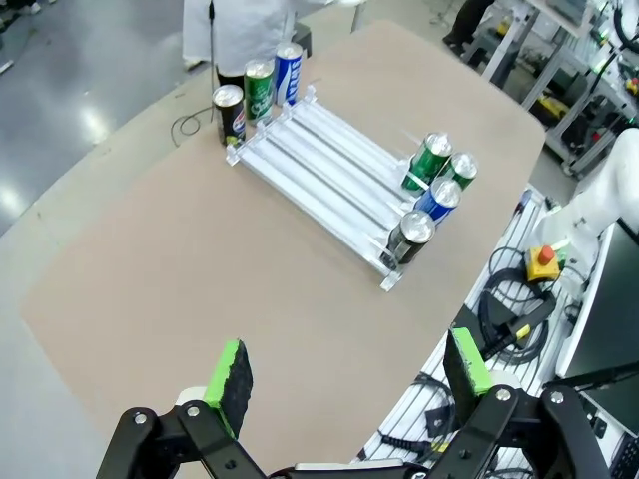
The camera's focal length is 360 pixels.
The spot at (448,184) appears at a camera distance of 20.6 in.
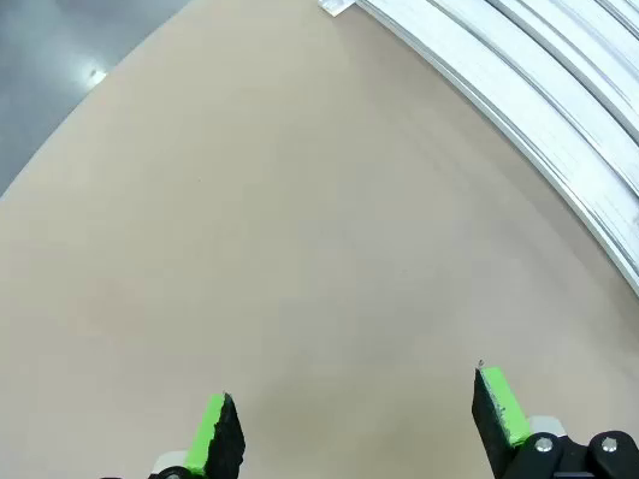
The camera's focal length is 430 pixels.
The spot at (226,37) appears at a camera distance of 11.8 in.
